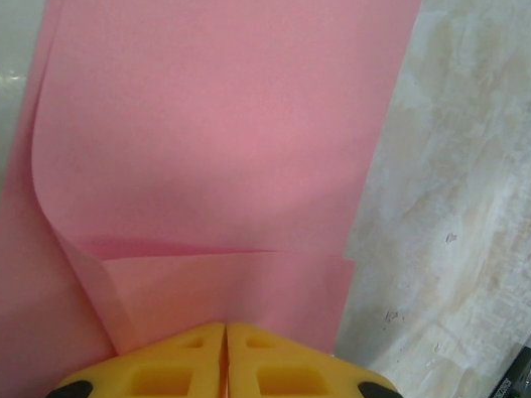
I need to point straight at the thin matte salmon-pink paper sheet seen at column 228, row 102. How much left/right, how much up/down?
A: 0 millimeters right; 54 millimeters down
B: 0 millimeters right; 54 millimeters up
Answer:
B: 0 millimeters right; 54 millimeters up
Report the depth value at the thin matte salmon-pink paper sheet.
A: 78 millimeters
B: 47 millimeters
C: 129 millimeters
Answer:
A: 78 millimeters
